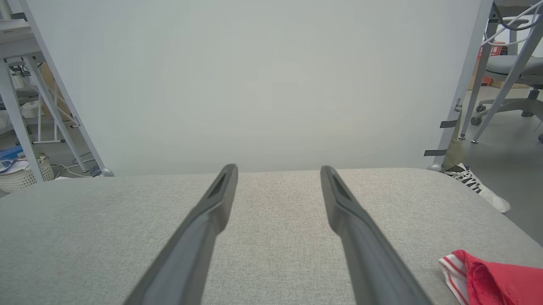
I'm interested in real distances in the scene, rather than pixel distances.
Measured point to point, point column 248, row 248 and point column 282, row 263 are 5.0 cm apart.
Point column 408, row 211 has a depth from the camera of 32.4 cm.
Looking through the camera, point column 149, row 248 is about 28.8 cm away.
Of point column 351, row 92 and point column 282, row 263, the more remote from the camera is point column 351, row 92.
